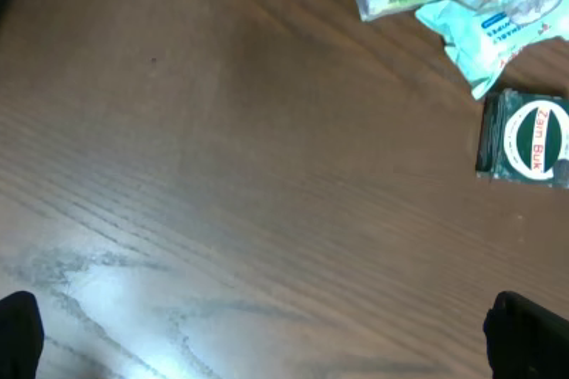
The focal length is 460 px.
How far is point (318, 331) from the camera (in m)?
0.332
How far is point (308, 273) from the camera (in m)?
0.330
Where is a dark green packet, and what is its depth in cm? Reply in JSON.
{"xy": [532, 121], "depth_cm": 32.2}
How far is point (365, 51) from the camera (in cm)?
32.9
